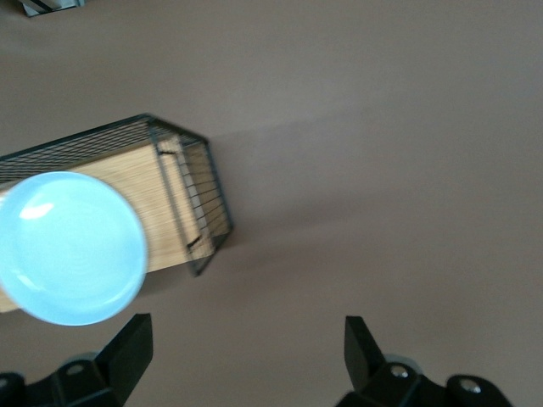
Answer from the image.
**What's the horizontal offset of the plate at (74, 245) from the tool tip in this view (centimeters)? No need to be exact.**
left 22 centimeters

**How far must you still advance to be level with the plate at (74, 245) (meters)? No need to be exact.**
0.22 meters

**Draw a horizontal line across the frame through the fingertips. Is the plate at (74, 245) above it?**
yes

